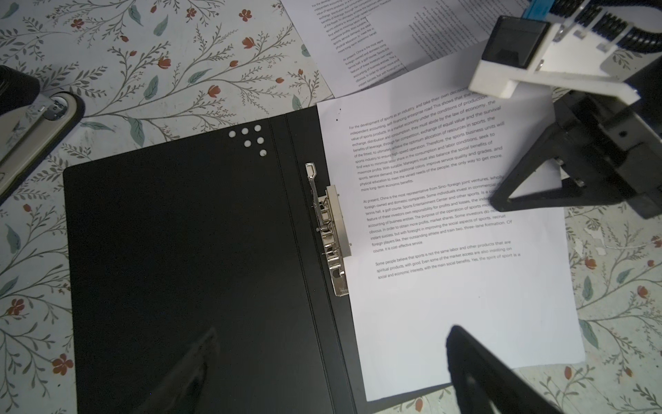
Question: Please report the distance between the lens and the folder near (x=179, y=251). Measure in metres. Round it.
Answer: The camera is 0.25 metres from the folder near (x=179, y=251).

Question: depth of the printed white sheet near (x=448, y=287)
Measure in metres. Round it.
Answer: Its depth is about 0.24 metres.

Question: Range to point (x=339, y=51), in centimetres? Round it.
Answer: About 29 centimetres.

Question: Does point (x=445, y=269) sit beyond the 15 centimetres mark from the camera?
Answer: yes

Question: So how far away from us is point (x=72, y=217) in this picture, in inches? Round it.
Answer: 10 inches.

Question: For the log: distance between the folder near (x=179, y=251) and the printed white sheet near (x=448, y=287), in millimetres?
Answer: ~286 millimetres

